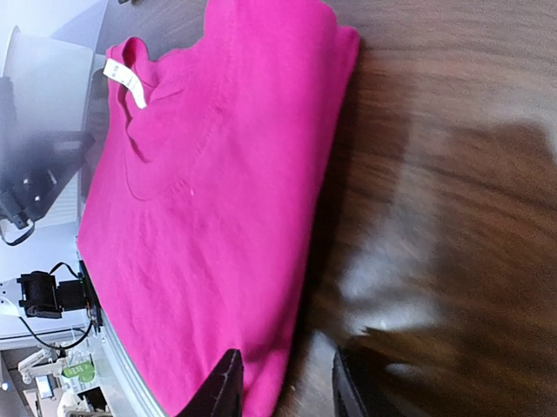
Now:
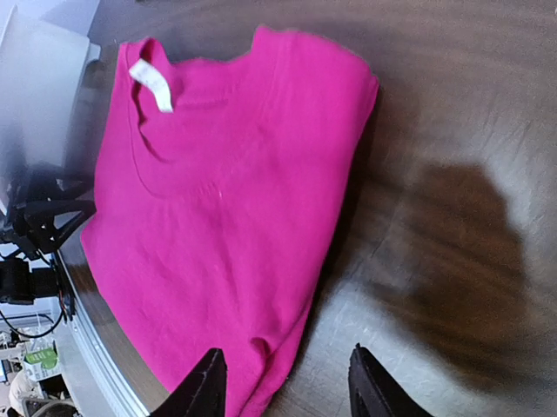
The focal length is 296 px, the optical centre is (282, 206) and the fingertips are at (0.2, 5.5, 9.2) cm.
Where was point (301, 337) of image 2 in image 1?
[293, 340]
